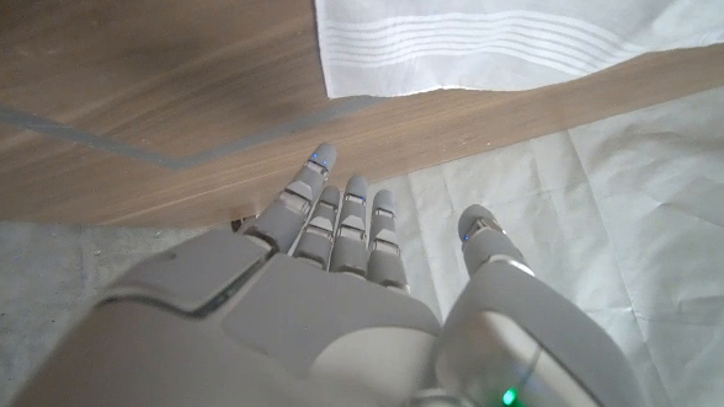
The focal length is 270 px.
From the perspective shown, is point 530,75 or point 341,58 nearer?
point 341,58

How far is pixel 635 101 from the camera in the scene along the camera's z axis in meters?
0.352

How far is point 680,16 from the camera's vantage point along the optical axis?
0.147m

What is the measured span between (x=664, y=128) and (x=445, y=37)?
1.410 ft

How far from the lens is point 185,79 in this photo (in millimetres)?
160

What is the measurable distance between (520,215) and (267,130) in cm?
37.1

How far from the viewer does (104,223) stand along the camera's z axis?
1.209ft

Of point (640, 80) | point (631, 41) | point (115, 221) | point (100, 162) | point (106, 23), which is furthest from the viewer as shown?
point (115, 221)

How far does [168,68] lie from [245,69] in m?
0.038

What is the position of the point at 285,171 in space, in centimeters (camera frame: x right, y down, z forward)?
(-9.1, -3.5, 33.2)

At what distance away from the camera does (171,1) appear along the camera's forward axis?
0.118m

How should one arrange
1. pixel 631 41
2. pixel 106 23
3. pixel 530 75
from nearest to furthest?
pixel 106 23 → pixel 631 41 → pixel 530 75

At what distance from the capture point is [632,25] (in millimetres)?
154

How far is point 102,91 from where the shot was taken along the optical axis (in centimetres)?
15.6

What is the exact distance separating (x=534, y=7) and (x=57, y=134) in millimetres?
299

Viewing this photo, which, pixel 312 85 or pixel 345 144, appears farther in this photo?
pixel 345 144

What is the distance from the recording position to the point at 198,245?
0.069 metres

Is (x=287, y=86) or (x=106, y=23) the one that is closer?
(x=106, y=23)

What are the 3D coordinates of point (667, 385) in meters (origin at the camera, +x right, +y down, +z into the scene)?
(0.374, 0.206, 0.315)

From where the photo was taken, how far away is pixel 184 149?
0.233m

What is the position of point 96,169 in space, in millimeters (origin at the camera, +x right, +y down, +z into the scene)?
(-218, -26, 234)

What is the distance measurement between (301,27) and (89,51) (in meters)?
0.096
